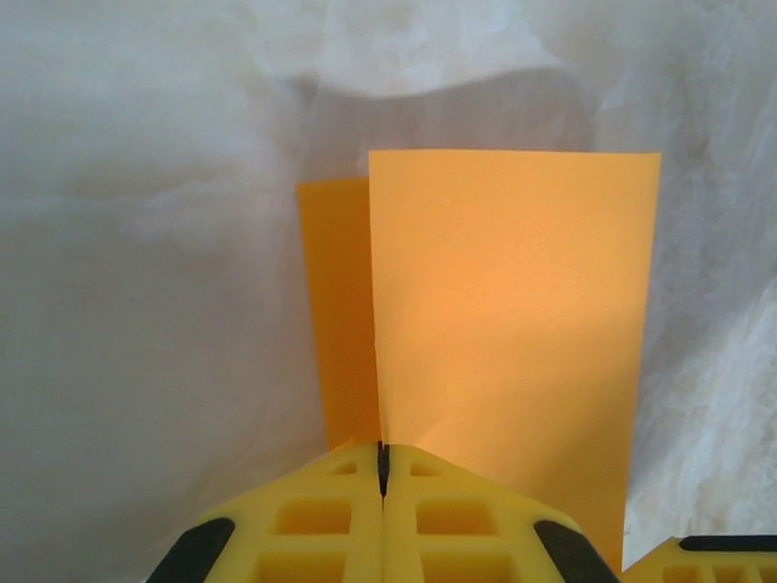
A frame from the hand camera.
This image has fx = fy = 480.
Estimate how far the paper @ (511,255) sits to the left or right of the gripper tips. right by 0.028 m
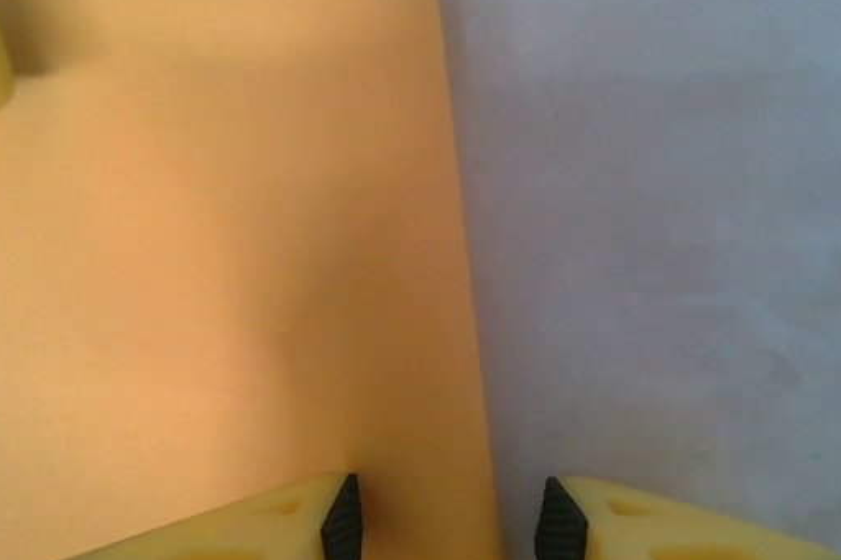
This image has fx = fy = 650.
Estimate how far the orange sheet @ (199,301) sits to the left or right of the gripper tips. left by 0.037 m
